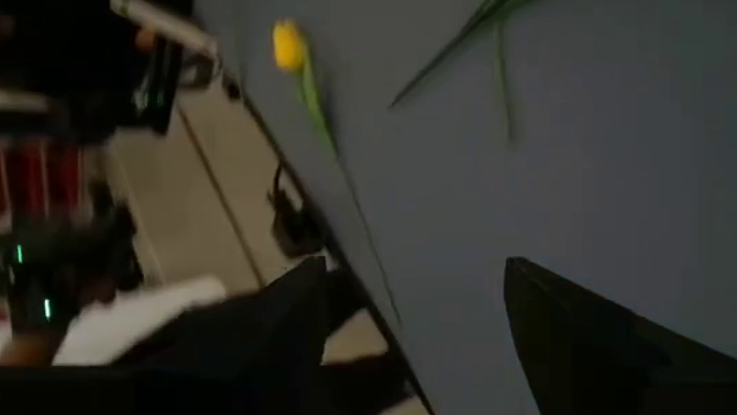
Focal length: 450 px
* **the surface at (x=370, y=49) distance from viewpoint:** 39.0 cm.
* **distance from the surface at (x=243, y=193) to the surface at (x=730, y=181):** 247.6 cm.
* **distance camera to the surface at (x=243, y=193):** 252.7 cm.
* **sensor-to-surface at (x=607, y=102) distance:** 25.1 cm.
